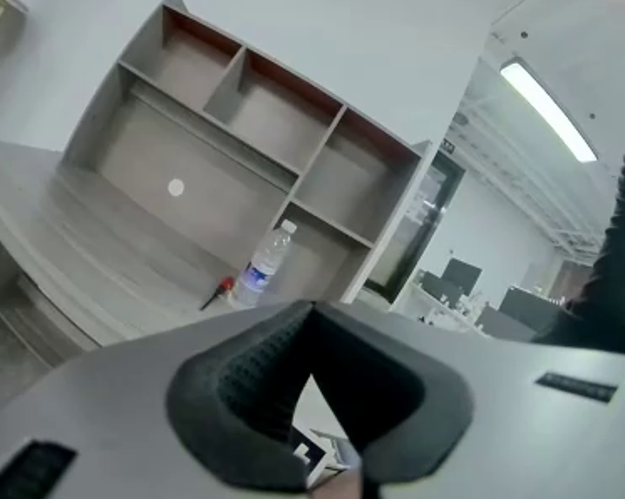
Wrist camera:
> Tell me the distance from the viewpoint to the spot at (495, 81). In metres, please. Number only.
1.648
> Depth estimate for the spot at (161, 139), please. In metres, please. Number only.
0.623
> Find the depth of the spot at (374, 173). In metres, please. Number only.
0.706
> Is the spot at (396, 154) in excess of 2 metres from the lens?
Nope
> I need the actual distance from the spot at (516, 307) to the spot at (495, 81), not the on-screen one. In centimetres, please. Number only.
208.8
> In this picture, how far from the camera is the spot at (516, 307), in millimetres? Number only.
2028
